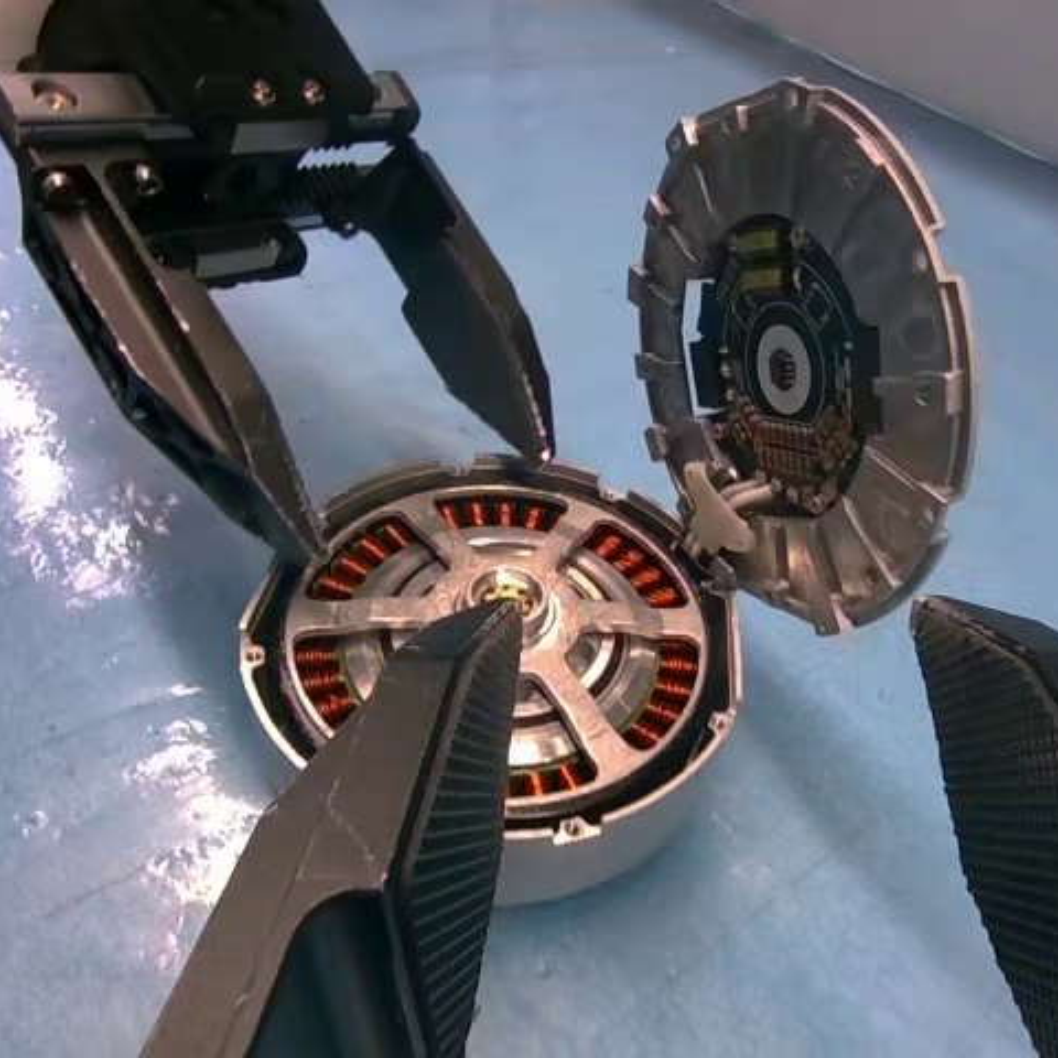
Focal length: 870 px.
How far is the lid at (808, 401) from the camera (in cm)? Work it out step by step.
Actual span ≈ 8.5 cm
Edge pixels: (771, 86), (836, 631)
Span in the image = √((836 - 771)² + (631 - 86)²) = 549 px
Depth = focal length · actual span / span in the image = 870 · 8.5 / 549 = 13.5 cm
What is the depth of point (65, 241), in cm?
14.0
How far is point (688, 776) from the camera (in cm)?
14.7
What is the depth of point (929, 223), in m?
0.112
